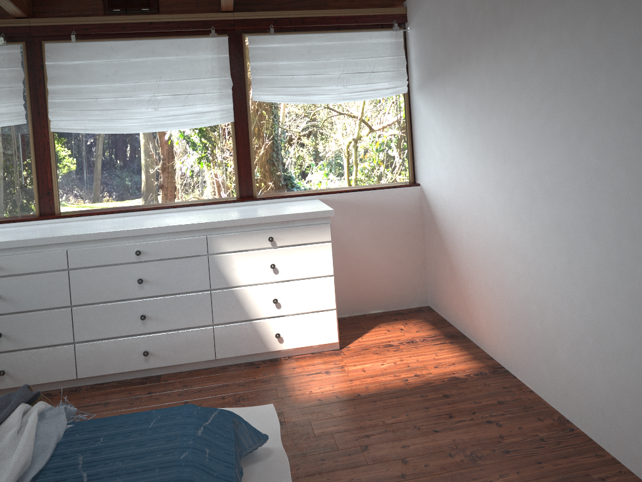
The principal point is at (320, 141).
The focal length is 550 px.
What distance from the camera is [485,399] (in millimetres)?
2691

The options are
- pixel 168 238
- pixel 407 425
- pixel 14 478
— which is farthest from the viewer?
pixel 168 238

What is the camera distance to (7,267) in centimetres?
305

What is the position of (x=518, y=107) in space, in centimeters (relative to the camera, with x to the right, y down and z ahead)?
(97, -17, 269)

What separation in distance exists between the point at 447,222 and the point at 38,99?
289 centimetres

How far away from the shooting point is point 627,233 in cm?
201

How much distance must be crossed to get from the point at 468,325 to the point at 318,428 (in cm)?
133

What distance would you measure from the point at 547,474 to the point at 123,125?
3.09m

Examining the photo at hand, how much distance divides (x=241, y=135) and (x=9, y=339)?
1.87 m

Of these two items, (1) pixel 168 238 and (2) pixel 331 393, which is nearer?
(2) pixel 331 393

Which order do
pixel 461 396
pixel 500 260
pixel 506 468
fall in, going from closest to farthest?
pixel 506 468, pixel 461 396, pixel 500 260

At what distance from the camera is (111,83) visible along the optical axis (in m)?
3.73

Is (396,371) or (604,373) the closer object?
(604,373)

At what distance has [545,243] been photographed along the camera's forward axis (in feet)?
8.35

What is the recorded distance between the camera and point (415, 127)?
4121mm

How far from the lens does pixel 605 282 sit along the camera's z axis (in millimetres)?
2149

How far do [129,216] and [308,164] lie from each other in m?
1.30

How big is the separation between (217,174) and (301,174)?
2.01 ft

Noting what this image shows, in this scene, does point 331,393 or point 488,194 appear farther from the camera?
point 488,194

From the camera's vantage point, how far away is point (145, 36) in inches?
152

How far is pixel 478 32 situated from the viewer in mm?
3043

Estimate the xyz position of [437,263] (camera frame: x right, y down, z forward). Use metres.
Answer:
(0.83, 0.87, 3.88)

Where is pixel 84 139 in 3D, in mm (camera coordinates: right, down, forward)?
(-1636, -14, 3791)
